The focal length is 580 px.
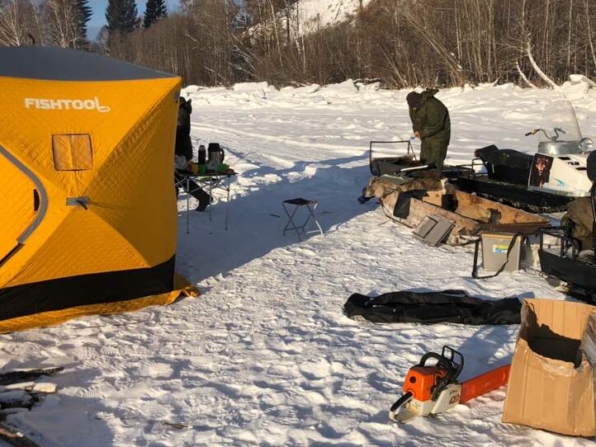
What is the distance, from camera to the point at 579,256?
5264mm

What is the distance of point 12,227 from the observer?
4.43m

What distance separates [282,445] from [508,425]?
1.26 meters

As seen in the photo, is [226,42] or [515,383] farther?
[226,42]

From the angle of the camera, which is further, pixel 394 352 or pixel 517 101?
pixel 517 101

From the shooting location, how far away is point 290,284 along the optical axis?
5.81 m

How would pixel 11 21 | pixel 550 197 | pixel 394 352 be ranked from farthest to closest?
1. pixel 11 21
2. pixel 550 197
3. pixel 394 352

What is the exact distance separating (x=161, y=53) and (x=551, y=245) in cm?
4560

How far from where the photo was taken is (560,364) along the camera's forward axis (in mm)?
3020

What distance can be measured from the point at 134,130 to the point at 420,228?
3.89m

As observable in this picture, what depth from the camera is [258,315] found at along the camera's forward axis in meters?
5.05

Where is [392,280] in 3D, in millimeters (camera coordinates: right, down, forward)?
(940, 568, 5873)

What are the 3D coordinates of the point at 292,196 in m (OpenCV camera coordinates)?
(-0.09, -0.46, 9.80)

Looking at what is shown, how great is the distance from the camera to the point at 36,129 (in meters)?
4.48

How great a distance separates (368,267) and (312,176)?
5.00 metres

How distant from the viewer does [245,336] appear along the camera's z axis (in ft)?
15.2

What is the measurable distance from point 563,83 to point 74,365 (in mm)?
23220

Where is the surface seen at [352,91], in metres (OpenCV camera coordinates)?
(2.64, -6.41, 27.92)

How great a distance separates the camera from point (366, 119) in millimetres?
19190

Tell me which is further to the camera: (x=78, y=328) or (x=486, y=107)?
(x=486, y=107)

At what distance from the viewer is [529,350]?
312 cm

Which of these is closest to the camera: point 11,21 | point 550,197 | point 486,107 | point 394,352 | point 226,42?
point 394,352

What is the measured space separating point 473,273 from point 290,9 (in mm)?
35618
